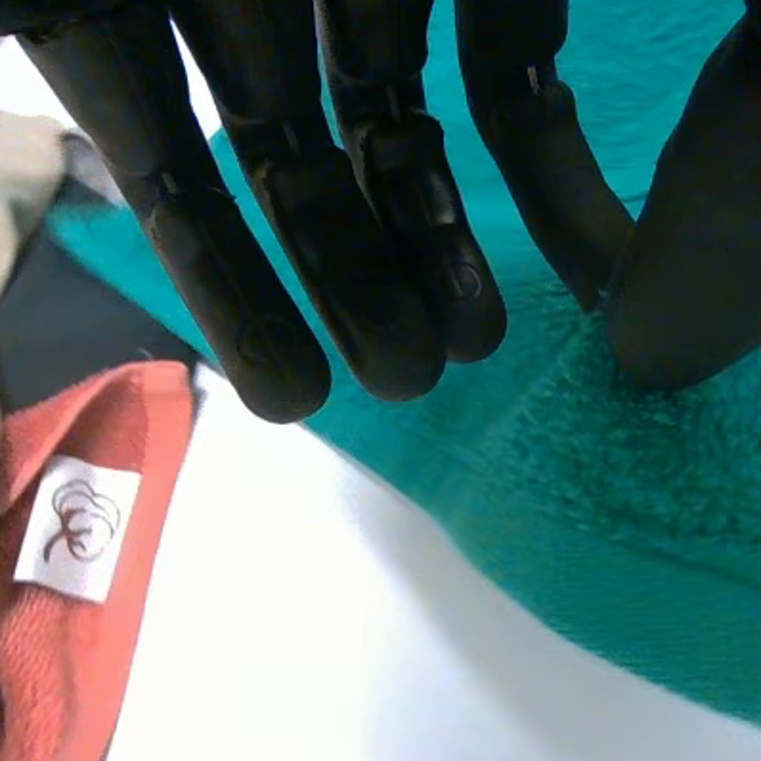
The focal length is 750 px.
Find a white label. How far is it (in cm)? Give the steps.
Position in the image: (85, 501)
Edges: (58, 592), (94, 465)
Apparent size = √((94 − 58)² + (592 − 465)²) = 132 px
Actual size ≈ 4.9 cm
Depth = focal length × actual size ÷ apparent size = 750 × 4.9 ÷ 132 = 27.8 cm
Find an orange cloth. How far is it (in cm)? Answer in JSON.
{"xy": [58, 649], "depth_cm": 24.7}
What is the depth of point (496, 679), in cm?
21.6
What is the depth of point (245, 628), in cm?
24.9
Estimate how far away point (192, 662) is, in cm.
24.9
